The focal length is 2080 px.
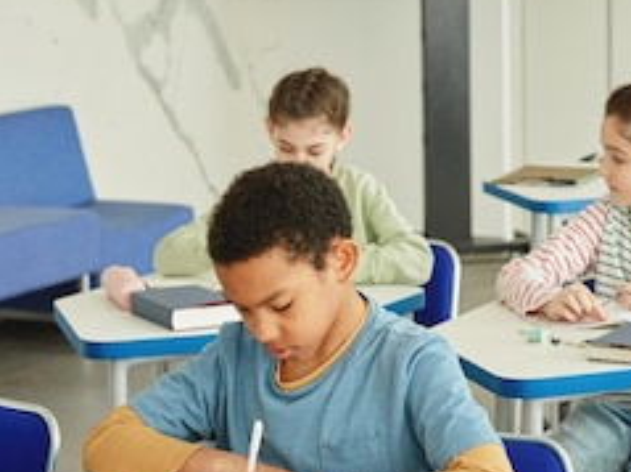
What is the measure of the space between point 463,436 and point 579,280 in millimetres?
1821

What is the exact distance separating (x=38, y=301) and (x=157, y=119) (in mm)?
1173

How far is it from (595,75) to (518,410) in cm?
418

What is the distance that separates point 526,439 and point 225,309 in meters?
1.47

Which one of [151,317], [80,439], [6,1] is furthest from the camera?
[6,1]

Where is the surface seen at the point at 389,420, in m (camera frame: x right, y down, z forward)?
(0.11, 0.27, 3.02)

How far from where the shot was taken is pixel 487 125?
9286mm

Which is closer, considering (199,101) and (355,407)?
(355,407)

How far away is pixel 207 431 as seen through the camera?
321 cm

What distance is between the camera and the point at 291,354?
3040mm

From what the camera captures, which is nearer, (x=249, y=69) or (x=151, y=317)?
(x=151, y=317)

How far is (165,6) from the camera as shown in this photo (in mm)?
8664

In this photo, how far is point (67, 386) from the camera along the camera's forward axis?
7043 millimetres

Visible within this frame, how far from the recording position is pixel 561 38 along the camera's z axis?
9098 millimetres

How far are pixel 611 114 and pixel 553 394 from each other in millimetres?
775

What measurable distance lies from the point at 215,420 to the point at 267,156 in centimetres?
600

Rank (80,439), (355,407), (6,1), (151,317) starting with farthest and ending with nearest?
(6,1)
(80,439)
(151,317)
(355,407)

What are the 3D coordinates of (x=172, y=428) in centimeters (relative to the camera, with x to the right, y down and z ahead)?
(-21, 29, 319)

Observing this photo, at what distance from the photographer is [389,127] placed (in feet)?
30.8

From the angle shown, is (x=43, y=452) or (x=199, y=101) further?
(x=199, y=101)

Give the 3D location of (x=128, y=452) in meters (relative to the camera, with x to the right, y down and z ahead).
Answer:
(-0.27, 0.32, 3.11)

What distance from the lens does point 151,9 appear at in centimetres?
860

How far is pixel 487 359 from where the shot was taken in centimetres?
400
